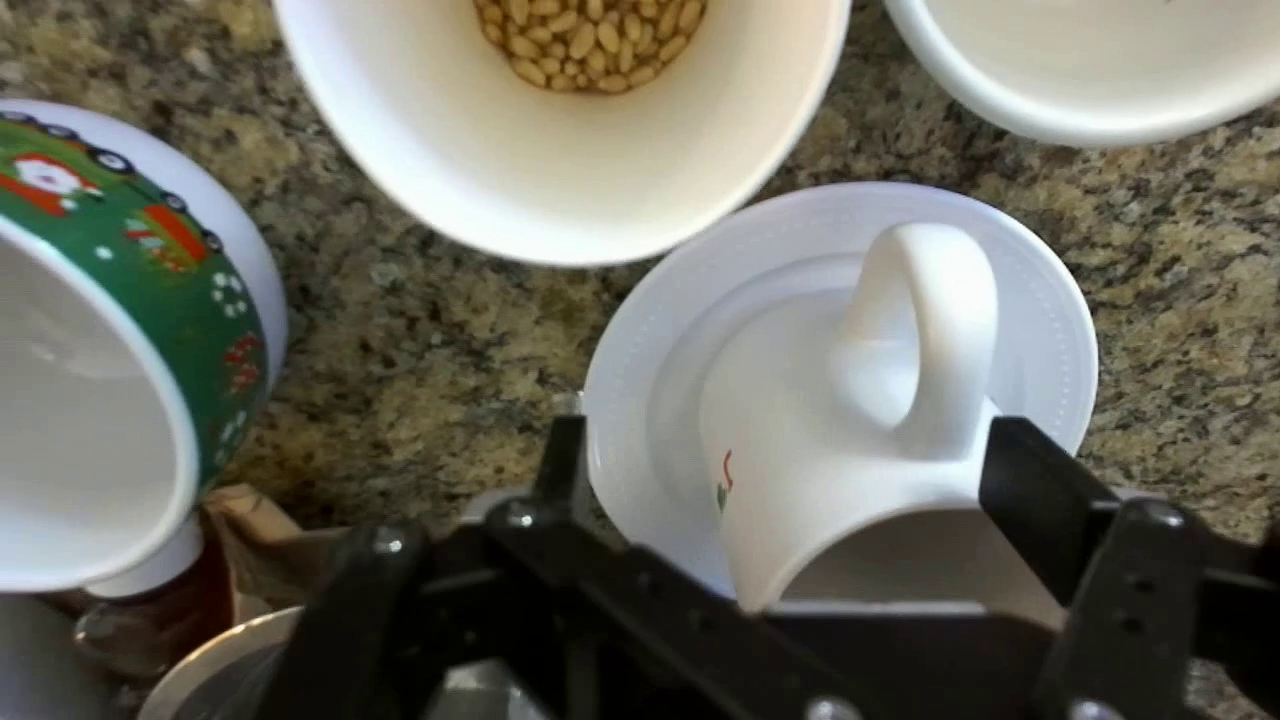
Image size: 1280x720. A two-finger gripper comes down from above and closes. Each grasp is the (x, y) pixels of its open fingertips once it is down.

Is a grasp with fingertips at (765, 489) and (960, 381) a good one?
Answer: No

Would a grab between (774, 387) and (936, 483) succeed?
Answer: Yes

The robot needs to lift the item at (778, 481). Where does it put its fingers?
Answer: [[691, 482], [1005, 387]]

